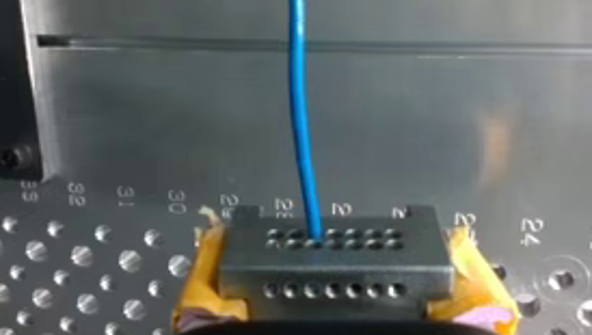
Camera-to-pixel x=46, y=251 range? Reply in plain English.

Pixel x=46, y=251 sits about 25.6 cm away.

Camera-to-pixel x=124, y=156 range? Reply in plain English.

Pixel x=124, y=156 sits about 23.3 cm away.

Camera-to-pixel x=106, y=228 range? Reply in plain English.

Pixel x=106, y=228 sits about 24.5 cm away.

